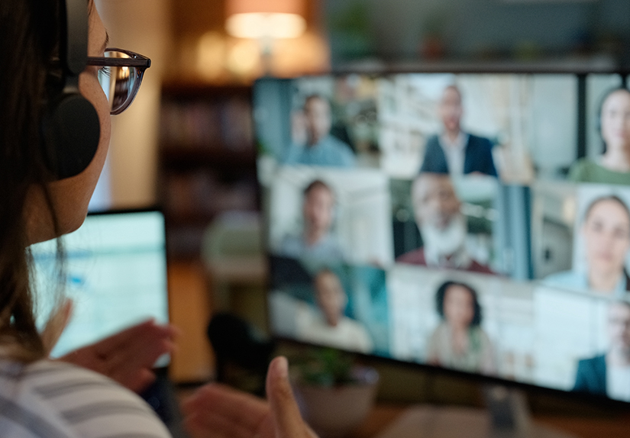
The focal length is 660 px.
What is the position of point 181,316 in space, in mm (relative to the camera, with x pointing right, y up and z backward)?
(-798, -581, -3897)

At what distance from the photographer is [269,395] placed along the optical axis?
1.94 ft

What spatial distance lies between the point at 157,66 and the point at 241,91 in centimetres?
75

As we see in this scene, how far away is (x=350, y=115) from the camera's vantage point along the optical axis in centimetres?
99

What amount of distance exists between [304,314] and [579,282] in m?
0.45

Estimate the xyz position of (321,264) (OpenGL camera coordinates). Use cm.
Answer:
(1, -7, -106)

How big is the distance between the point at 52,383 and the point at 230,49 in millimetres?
5188

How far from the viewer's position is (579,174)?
80 centimetres

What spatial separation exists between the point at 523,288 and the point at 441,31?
7.03ft

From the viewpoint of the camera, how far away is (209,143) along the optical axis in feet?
15.9

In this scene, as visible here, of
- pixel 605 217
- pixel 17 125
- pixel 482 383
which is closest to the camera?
pixel 17 125

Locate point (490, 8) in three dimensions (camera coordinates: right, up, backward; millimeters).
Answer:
(725, 868, -2716)

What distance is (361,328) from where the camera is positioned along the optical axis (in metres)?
1.02

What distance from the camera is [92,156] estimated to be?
52 cm

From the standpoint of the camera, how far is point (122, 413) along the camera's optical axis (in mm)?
408

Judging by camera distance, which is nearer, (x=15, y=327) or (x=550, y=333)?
(x=15, y=327)

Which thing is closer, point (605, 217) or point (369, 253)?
point (605, 217)

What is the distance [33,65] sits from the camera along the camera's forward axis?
1.46 ft

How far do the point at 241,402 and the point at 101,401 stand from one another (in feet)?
1.24

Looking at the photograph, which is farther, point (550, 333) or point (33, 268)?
point (550, 333)

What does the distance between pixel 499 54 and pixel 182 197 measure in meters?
2.83

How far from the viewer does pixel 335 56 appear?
2.97 metres

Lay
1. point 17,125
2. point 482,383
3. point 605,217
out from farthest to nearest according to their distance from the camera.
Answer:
point 482,383
point 605,217
point 17,125
